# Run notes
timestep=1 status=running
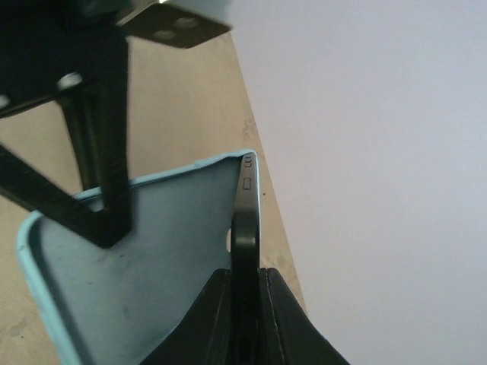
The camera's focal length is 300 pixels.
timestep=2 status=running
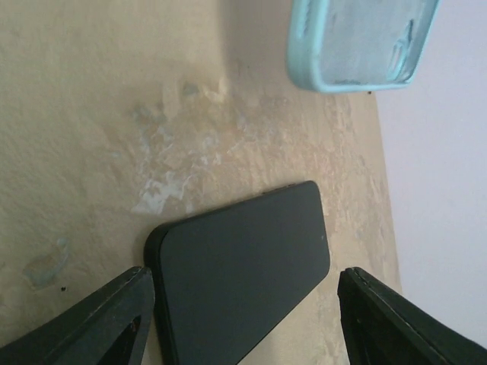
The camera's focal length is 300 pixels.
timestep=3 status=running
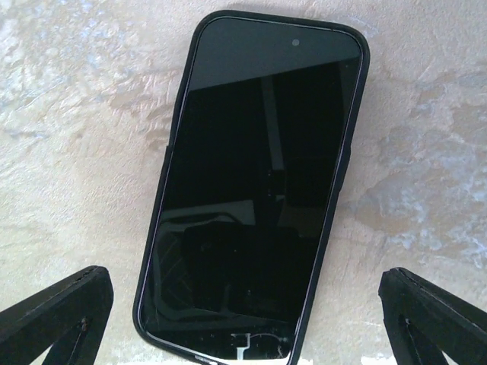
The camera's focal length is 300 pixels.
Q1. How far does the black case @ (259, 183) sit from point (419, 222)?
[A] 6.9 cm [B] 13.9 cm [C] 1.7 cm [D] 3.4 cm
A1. [A] 6.9 cm

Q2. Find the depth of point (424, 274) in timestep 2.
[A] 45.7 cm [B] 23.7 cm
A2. [A] 45.7 cm

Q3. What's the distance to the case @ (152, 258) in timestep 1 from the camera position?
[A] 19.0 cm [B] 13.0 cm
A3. [B] 13.0 cm

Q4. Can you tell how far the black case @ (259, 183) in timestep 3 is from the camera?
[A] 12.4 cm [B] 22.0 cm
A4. [A] 12.4 cm

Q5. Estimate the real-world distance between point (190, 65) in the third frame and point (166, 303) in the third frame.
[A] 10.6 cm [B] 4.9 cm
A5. [A] 10.6 cm

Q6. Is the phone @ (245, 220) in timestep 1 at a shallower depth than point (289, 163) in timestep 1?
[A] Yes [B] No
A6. [A] Yes

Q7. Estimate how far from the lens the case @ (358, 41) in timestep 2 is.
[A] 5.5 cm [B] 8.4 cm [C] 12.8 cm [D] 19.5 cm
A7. [C] 12.8 cm

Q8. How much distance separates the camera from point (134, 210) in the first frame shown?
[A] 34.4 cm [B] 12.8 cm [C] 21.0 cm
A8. [B] 12.8 cm

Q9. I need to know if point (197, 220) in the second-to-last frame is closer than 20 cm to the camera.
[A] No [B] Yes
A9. [B] Yes

